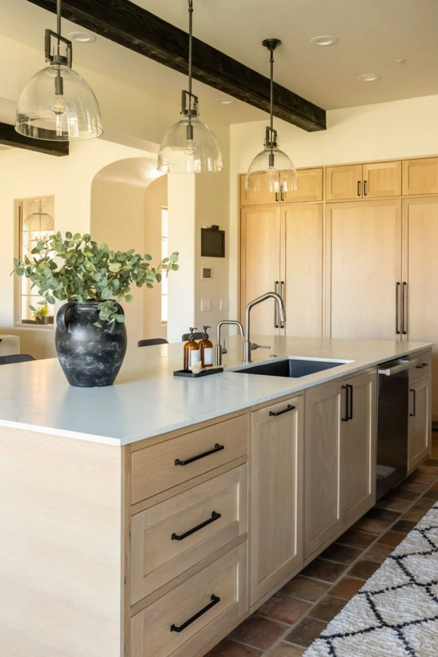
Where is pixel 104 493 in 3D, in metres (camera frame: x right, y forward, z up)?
(-0.29, 1.56, -0.41)

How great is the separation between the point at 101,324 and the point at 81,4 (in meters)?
1.80

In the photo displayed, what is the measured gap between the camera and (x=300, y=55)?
4.21 meters

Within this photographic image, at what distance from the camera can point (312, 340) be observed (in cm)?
424

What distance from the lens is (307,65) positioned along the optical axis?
442cm

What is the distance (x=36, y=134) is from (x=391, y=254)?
3.78m

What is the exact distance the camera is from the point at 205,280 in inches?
233

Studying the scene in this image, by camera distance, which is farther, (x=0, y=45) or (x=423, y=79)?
(x=423, y=79)

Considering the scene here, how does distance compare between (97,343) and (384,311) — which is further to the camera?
(384,311)

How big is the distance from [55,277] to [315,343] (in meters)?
2.20

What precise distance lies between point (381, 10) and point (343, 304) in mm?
2711

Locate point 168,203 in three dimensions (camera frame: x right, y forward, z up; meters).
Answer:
(-0.47, 5.77, 1.16)

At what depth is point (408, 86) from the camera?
16.0ft

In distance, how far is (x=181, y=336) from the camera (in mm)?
5902

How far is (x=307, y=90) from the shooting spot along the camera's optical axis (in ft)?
16.4

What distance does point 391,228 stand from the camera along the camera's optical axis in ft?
17.9

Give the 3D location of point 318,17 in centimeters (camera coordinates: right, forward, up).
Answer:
(57, 362, 180)

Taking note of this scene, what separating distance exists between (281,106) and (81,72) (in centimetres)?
153

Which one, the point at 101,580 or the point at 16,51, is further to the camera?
the point at 16,51

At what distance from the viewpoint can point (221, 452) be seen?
1946 mm

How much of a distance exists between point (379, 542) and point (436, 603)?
25.4 inches

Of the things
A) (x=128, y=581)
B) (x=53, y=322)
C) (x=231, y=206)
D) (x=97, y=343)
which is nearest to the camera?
(x=128, y=581)

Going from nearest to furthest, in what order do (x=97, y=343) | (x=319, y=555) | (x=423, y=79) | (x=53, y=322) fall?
(x=97, y=343)
(x=319, y=555)
(x=423, y=79)
(x=53, y=322)
